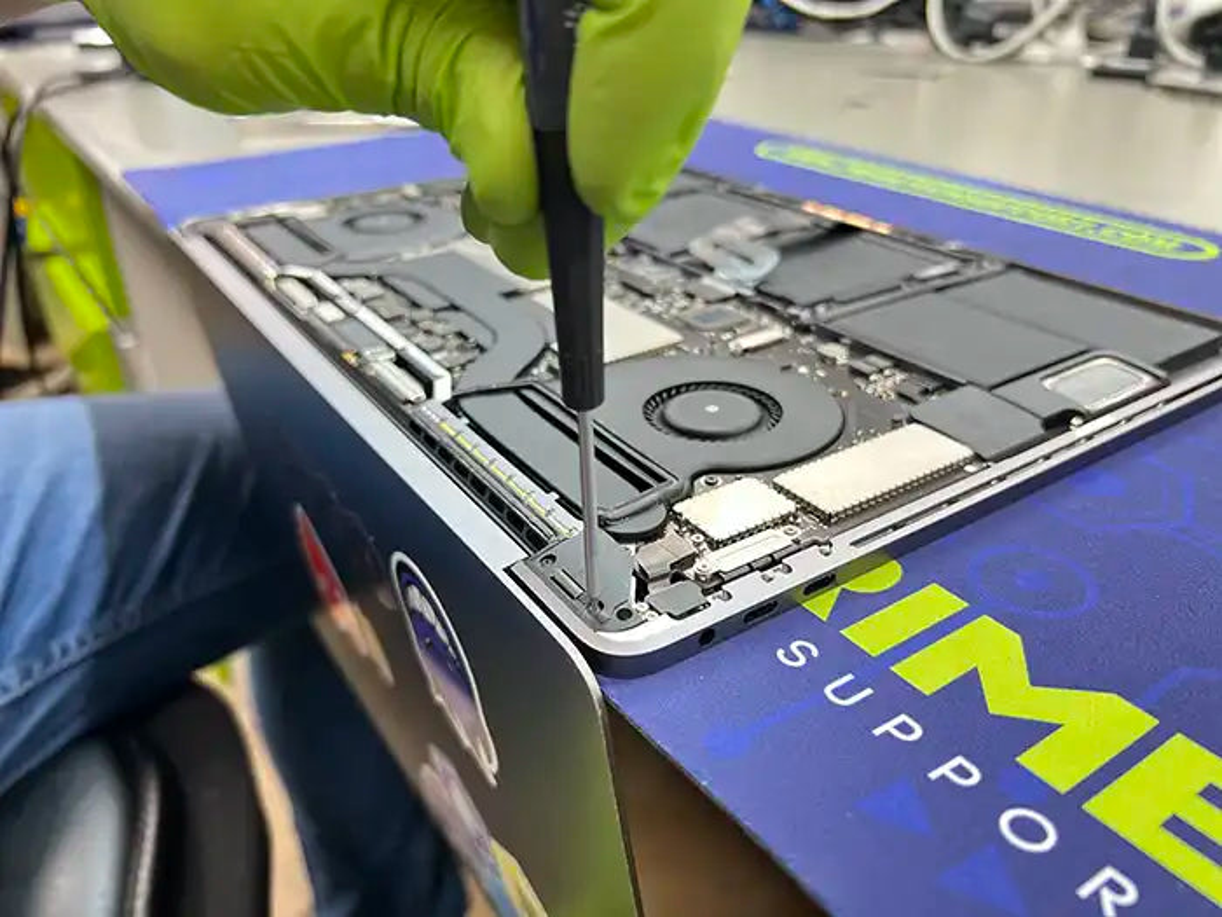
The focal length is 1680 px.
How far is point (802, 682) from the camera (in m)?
0.30
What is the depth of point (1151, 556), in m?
0.34
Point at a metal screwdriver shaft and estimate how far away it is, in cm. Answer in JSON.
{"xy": [589, 510], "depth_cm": 31.1}
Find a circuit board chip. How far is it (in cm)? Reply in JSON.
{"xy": [873, 470], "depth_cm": 34.6}
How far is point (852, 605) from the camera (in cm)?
32.2
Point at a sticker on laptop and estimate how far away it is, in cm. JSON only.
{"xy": [444, 662], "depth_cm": 38.1}
